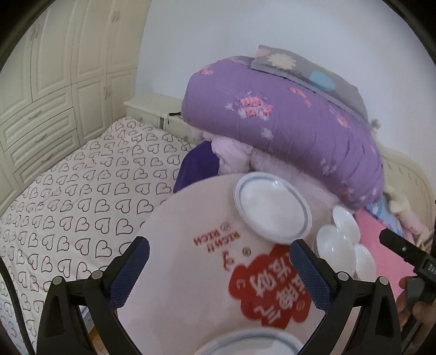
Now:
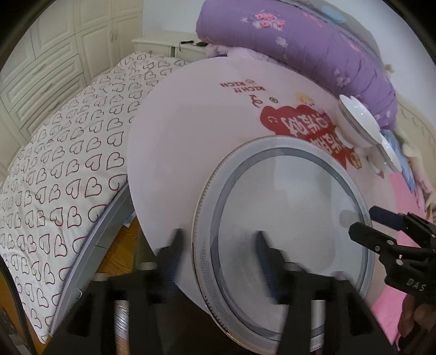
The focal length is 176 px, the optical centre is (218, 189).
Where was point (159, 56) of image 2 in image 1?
[147, 127]
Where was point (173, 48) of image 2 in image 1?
[162, 119]
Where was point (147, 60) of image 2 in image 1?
[136, 130]
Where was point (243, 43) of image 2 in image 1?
[228, 132]
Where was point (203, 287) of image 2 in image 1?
out of view
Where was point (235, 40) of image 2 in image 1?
[220, 129]
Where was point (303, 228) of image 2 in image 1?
out of view
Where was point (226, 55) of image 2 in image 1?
[211, 142]
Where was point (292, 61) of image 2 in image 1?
[276, 152]
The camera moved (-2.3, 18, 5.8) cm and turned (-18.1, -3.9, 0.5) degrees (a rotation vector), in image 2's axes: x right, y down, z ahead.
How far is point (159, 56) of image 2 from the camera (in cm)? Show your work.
In image 1: (147, 127)
Lens distortion: too large to triangulate
Depth by eye: about 105.8 cm
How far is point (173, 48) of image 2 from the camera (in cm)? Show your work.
In image 1: (162, 119)
Lens distortion: too large to triangulate
Depth by eye: about 101.3 cm
